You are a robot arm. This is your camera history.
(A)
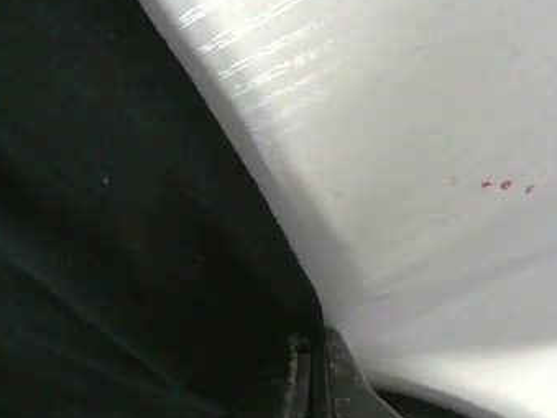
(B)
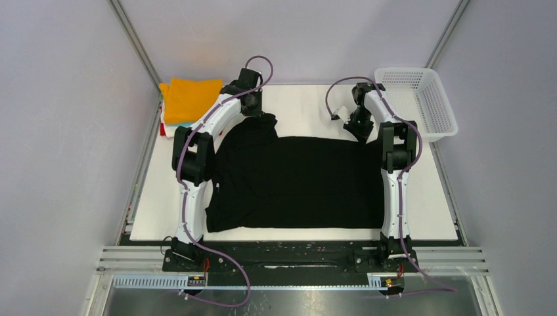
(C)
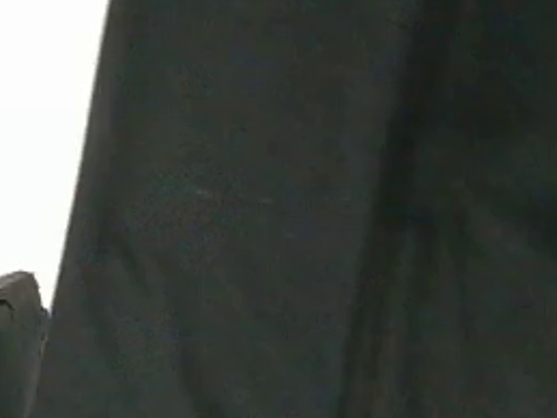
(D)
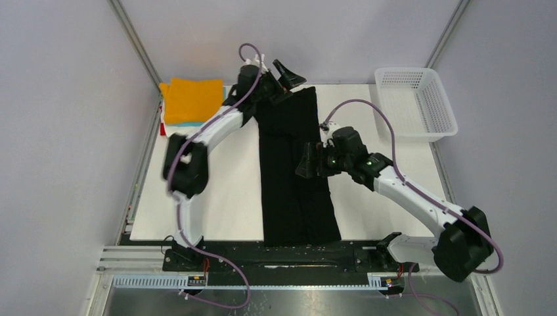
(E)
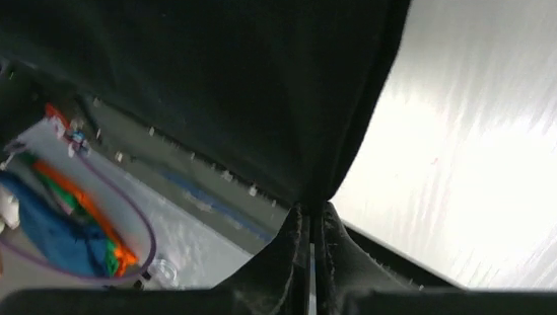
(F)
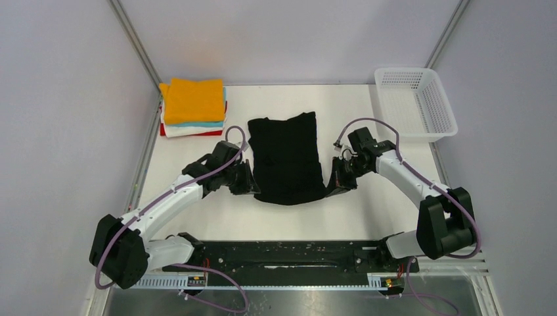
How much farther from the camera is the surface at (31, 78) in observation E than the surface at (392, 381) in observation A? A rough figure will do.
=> 13 inches.
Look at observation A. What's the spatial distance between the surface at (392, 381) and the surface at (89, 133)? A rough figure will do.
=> 3 inches.
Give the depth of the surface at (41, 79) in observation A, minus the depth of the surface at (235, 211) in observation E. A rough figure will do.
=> -11 inches.
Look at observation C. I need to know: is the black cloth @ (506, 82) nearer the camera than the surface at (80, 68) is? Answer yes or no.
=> Yes.
